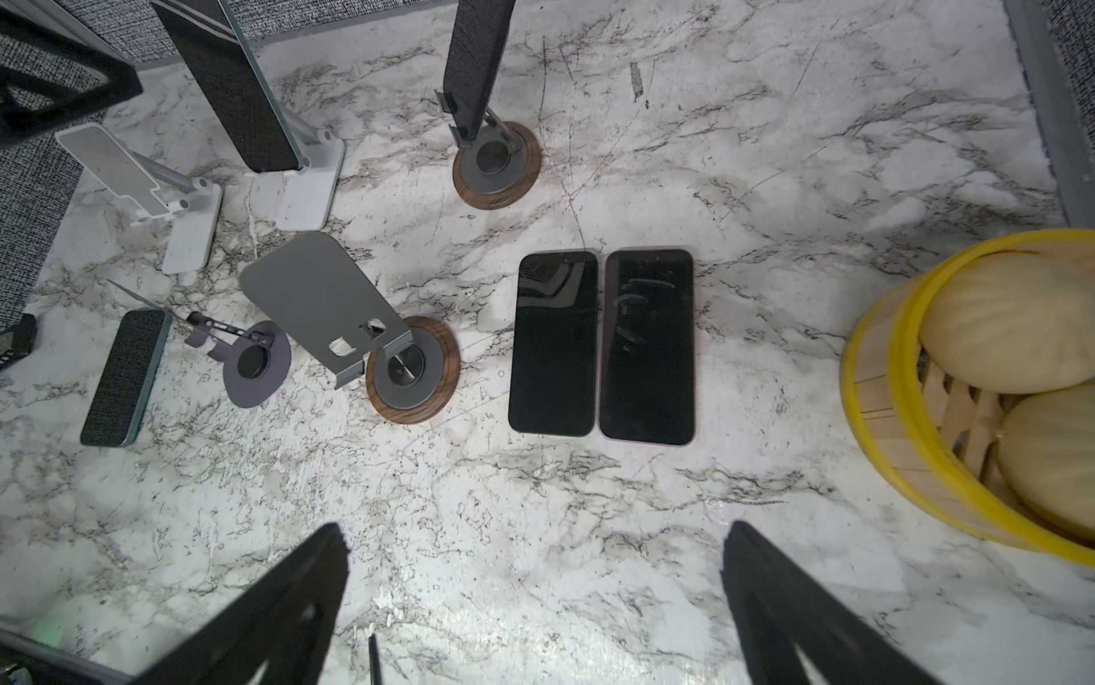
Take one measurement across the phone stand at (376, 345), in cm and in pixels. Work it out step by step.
True span ≈ 16.9 cm
Endpoints: (263, 257), (447, 401)
Apparent span = √((447 - 263)² + (401 - 257)²) = 234 px
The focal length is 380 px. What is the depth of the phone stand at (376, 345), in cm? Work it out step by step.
Distance = focal length · true span / apparent span = 380 · 16.9 / 234 = 27.4 cm
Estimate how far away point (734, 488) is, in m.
0.273
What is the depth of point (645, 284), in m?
0.320
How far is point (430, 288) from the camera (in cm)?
38.3
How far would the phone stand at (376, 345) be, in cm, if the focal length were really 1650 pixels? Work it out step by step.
Distance = focal length · true span / apparent span = 1650 · 16.9 / 234 = 119.2 cm
